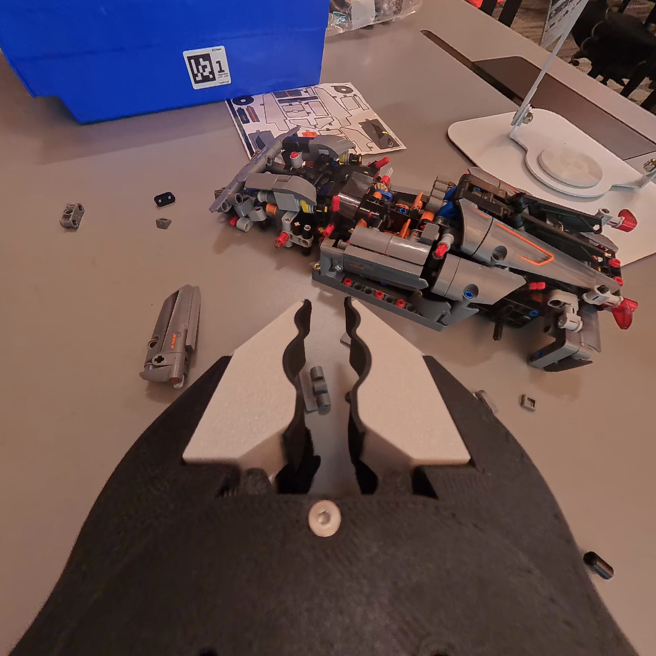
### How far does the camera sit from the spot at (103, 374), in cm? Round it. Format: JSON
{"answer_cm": 16}

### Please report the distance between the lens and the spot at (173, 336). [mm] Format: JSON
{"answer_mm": 163}

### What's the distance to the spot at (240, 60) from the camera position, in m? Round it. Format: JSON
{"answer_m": 0.28}

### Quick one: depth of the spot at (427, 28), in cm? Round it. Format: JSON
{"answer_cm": 45}

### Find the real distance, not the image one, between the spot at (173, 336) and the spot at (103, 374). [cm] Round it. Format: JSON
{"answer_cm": 5}

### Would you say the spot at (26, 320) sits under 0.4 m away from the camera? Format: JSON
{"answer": true}

